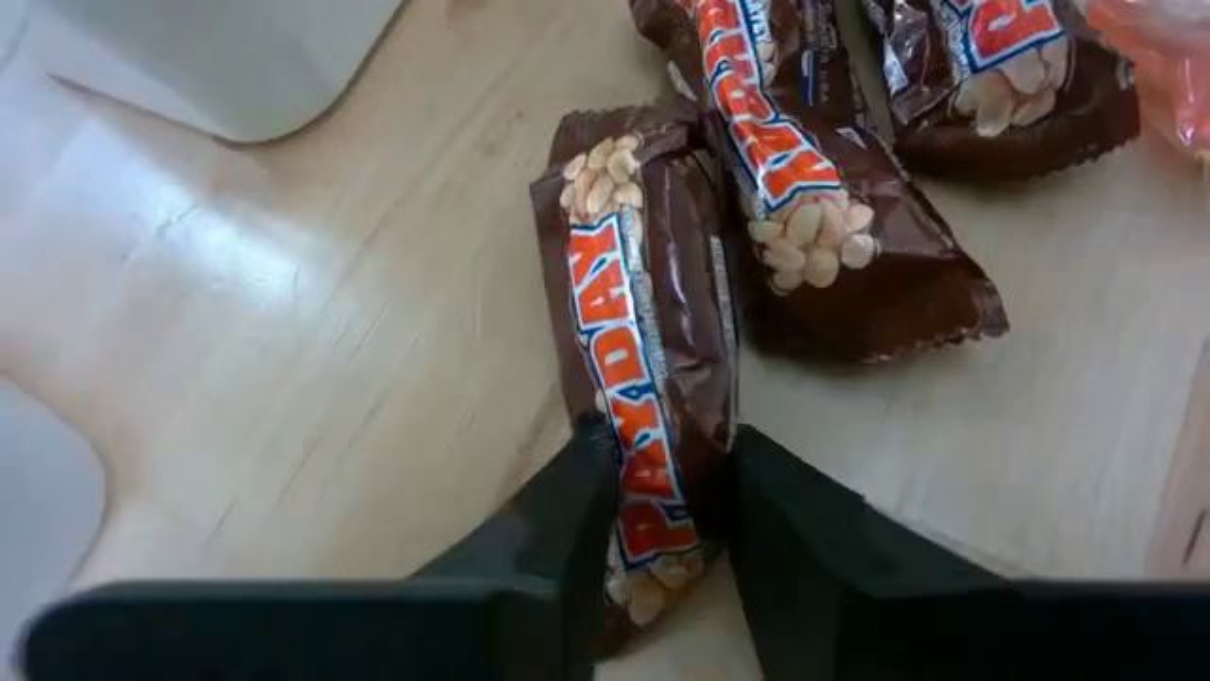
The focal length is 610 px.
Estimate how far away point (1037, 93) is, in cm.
9.0
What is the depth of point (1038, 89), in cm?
9.0
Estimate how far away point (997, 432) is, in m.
0.09
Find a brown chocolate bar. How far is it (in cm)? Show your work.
Pixel: (628, 210)
Edge pixels: (612, 111), (685, 587)
Size in pixels = sqrt((685 - 612)^2 + (587 - 111)^2) = 482 px
True size: about 7.4 cm
Depth = focal length * true size / size in pixels = 610 * 7.4 / 482 = 9.4 cm
